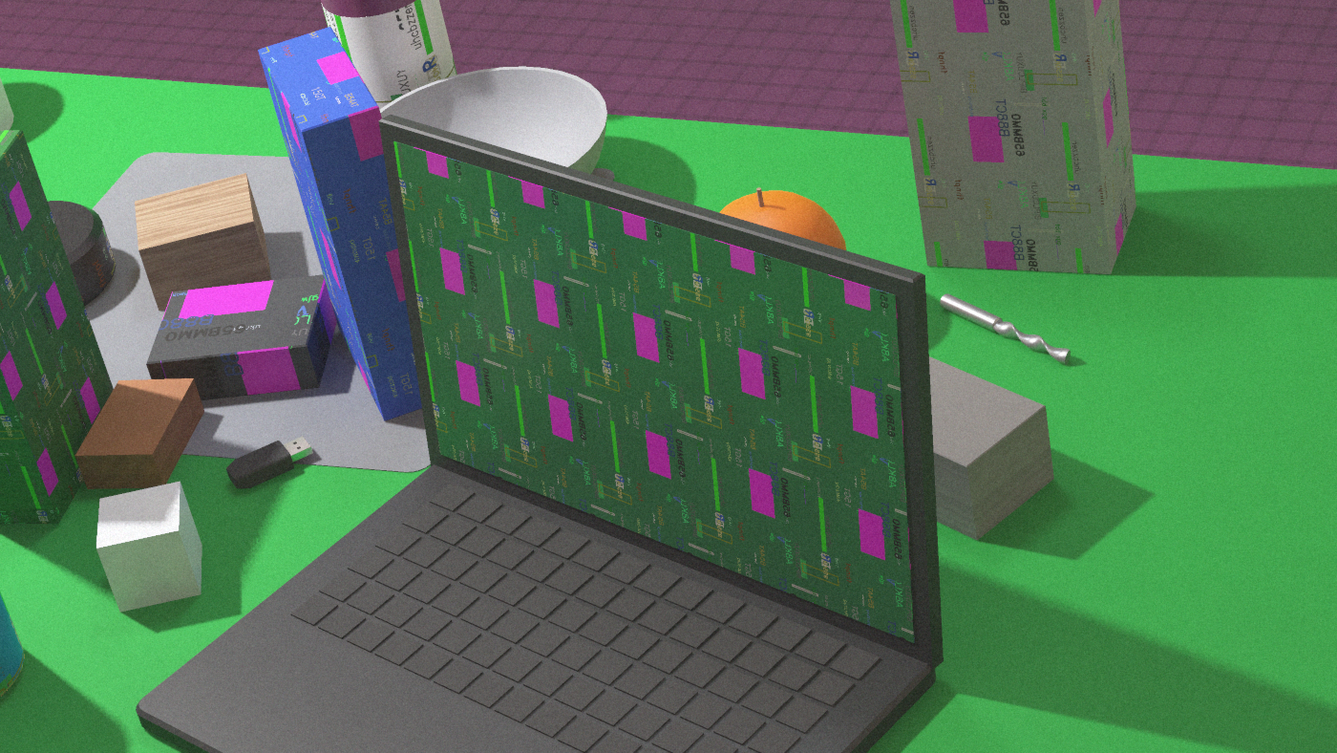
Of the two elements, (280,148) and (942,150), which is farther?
(280,148)

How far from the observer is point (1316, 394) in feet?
4.344

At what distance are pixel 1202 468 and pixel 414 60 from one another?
563mm

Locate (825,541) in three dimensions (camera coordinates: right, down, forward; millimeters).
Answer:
(68, 72, 1207)

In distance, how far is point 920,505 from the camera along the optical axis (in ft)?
3.801

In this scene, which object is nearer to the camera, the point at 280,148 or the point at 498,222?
the point at 498,222

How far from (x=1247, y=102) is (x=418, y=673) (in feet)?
6.702

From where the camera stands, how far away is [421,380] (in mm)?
1357

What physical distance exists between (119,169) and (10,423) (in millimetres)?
364

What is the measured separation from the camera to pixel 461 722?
121.9cm

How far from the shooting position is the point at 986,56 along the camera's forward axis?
1380 mm

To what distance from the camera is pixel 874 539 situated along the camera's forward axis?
1.186m

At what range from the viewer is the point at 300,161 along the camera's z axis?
1397 millimetres

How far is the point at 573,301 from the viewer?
1252 millimetres

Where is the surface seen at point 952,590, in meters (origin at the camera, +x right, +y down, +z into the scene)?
(0.128, 0.096, 1.254)

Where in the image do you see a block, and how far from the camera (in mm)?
(201,238), 1546 mm

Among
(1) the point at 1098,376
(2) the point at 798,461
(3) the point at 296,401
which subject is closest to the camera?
(2) the point at 798,461

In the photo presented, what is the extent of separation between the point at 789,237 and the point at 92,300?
58.0 centimetres
